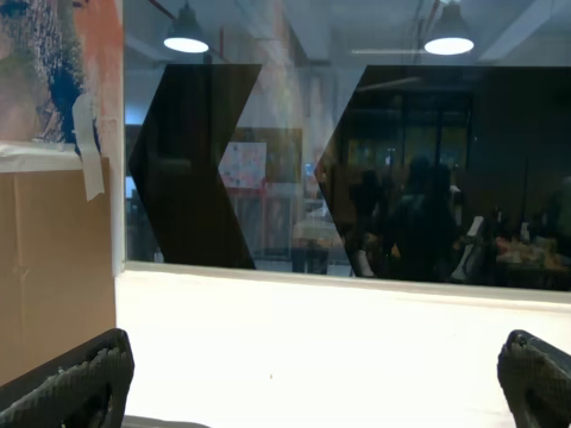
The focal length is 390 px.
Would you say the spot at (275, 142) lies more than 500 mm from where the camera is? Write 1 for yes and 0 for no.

1

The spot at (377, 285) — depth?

753 mm

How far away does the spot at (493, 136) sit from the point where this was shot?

694 mm

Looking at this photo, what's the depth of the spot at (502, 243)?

706 mm

